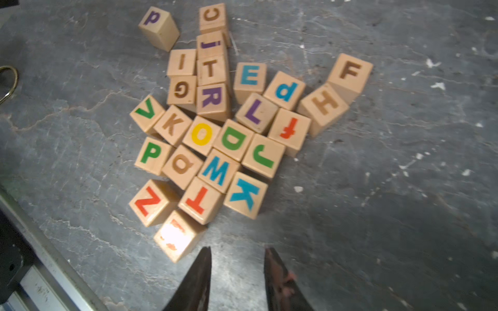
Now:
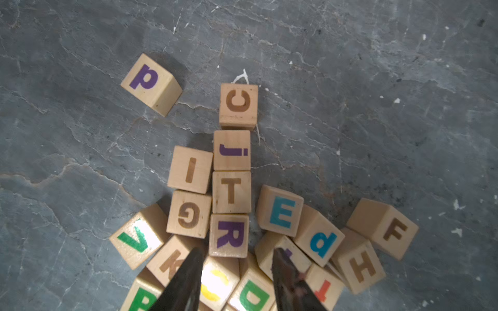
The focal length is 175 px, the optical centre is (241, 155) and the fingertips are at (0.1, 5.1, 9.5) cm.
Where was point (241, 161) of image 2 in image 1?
[216, 49]
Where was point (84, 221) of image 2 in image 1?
[117, 128]
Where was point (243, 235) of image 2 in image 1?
[221, 96]
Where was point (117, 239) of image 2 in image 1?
[134, 113]
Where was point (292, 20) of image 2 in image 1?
out of view
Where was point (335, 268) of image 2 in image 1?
[301, 109]
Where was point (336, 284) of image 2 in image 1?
[303, 119]
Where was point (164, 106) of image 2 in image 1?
[166, 38]
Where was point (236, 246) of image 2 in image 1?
[216, 103]
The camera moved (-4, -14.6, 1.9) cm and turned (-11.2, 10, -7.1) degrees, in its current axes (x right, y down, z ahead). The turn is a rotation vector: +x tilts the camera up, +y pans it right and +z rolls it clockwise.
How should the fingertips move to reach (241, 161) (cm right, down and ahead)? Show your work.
Same point in image 1: (216, 49)
Lens distortion: small
With the camera's turn undone = (216, 49) rotated by (11.2, -10, 7.1) degrees = (196, -16)
Shift in y = -16 - 161 = -177 px
Pixels from centre = -16 - 155 = -171 px
Depth = (focal length * move down - pixels from centre * move ahead) / shift = (175 * (-14.6) - (-171) * 1.9) / (-177) = (-2555 - (-324.9)) / (-177) = -2230.1 / (-177) = 12.6 cm
Right of the camera = (x - centre x) * depth / focal length = (241 - 241) * 12.6 / 175 = 0.0 cm
Down from the camera = (y - centre y) * depth / focal length = (161 - 155) * 12.6 / 175 = 0.4 cm
From the fingertips = (right, down, depth) - fingertips = (0.0, 0.4, 12.6) - (0.1, 5.1, 9.5) = (-0.1, -4.7, 3.1) cm
Between the fingers? no
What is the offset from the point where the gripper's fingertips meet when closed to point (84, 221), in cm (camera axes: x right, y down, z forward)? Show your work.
Same point in image 1: (117, 128)
Lens distortion: small
With the camera's turn undone = (117, 128) rotated by (11.2, -10, 7.1) degrees = (61, 62)
Shift in y = 62 - 221 = -159 px
Pixels from centre = 62 - 155 = -93 px
Depth = (focal length * move down - pixels from centre * move ahead) / shift = (175 * (-14.6) - (-93) * 1.9) / (-159) = (-2555 - (-176.7)) / (-159) = -2378.3 / (-159) = 15.0 cm
Right of the camera ≈ -13.5 cm
Down from the camera ≈ 5.3 cm
From the fingertips = (right, down, depth) - fingertips = (-13.5, 5.3, 15.0) - (0.1, 5.1, 9.5) = (-13.6, 0.2, 5.5) cm
Between the fingers? no
